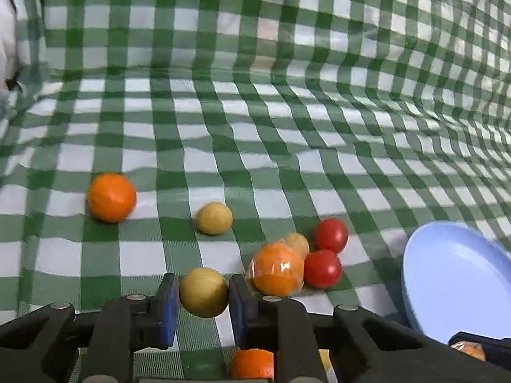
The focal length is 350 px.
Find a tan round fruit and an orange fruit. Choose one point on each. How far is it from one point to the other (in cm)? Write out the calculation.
Tan round fruit: pixel (203, 290), depth ≈ 13.5 cm
Orange fruit: pixel (111, 194), depth ≈ 26.3 cm
Gap across the image ≈ 8.1 cm
Depth gap = 26.3 - 13.5 = 12.8 cm
Straight-line distance = √(gap across the image² + depth gap²) = √(8.1² + 12.8²) = 15.1 cm
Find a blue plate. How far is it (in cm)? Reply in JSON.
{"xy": [462, 283], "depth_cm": 27.3}
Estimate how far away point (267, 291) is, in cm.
23.9
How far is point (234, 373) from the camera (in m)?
0.188
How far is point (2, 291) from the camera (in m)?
0.207
